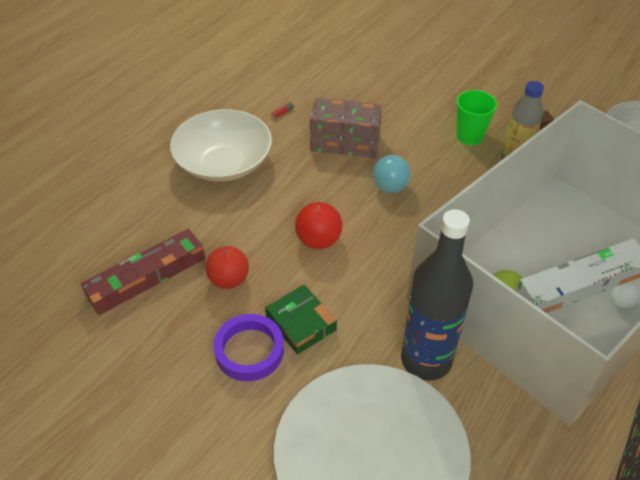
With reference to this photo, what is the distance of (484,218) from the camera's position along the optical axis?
45.45 inches

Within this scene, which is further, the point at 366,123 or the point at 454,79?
the point at 454,79

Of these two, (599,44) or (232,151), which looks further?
(599,44)

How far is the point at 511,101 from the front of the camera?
1.440 meters

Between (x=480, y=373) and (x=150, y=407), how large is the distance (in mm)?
471

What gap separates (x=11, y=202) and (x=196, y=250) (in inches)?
14.63

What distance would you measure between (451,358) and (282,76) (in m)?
0.755

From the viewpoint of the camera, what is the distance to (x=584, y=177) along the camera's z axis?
4.087 ft

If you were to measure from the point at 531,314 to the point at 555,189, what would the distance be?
1.421 feet

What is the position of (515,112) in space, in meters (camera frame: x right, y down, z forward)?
(0.339, -0.221, 1.240)

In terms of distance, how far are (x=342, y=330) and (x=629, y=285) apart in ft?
1.437

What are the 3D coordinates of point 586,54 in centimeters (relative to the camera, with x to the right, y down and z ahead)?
(57.6, -40.1, 154.5)

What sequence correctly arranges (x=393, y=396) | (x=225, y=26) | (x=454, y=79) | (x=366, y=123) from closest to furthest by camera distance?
(x=393, y=396) < (x=366, y=123) < (x=454, y=79) < (x=225, y=26)

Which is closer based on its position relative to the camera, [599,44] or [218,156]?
[218,156]

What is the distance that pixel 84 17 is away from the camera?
1.640 meters

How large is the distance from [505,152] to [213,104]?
1.895 feet

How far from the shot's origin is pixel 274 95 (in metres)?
1.453

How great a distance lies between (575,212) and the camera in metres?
1.236

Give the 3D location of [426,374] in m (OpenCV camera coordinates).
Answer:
(0.151, 0.190, 1.012)

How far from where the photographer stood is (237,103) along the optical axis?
1.436 metres

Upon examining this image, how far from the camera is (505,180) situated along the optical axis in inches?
44.26

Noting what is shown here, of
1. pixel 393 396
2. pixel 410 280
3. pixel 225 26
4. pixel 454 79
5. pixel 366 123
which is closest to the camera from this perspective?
pixel 393 396

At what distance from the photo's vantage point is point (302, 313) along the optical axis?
3.500ft
